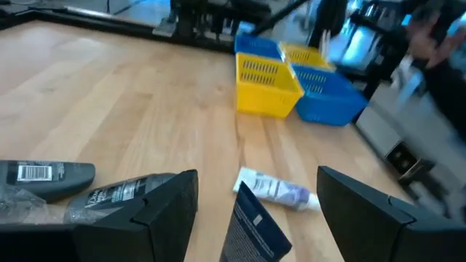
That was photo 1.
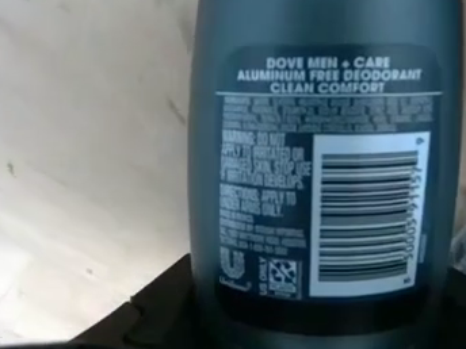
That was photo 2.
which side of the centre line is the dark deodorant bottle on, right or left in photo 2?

right

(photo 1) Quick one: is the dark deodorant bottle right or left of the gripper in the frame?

left

